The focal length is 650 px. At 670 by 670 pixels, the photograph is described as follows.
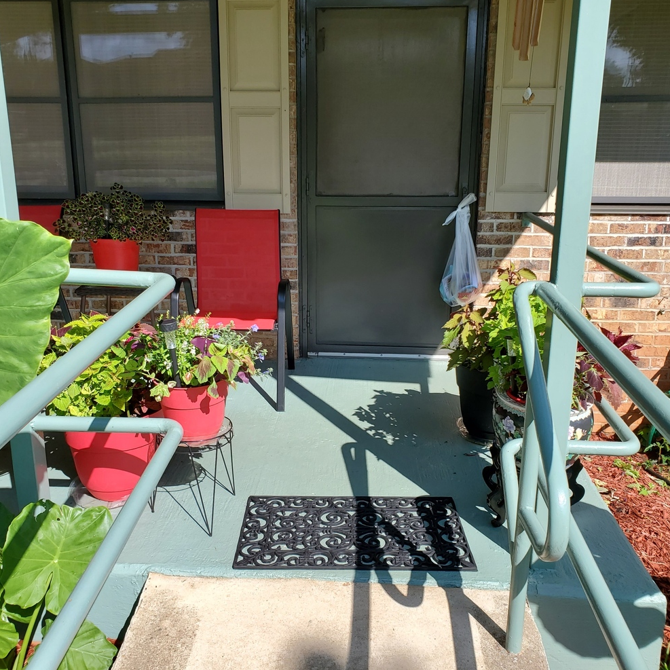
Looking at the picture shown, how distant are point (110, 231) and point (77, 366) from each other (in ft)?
9.46

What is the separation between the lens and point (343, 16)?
12.0ft

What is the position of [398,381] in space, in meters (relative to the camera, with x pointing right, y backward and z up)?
(0.36, -3.68, -0.26)

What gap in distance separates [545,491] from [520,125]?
265 centimetres

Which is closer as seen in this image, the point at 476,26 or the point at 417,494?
the point at 417,494

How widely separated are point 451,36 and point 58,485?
3.04 m

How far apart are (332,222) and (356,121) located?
1.96 ft

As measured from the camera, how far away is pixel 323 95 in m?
3.77

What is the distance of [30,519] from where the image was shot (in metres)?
1.45

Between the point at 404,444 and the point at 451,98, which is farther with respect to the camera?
the point at 451,98

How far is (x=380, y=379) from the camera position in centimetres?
370

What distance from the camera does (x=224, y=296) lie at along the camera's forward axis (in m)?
3.71

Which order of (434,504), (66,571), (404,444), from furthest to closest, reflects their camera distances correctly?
1. (404,444)
2. (434,504)
3. (66,571)

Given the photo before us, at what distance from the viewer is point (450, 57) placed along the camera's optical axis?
3.65m

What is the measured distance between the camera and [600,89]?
5.06 ft

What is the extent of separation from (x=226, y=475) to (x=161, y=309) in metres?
1.72

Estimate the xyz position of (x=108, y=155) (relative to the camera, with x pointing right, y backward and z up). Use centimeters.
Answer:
(-136, -390, 108)

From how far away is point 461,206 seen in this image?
12.3ft

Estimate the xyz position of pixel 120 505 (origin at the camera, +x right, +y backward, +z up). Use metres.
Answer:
(-0.76, -2.31, -0.61)

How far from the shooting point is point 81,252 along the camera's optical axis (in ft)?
12.9

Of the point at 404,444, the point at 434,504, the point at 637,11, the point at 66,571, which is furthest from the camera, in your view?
the point at 637,11

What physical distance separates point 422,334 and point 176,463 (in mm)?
1902

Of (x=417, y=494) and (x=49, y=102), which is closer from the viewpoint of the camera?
(x=417, y=494)
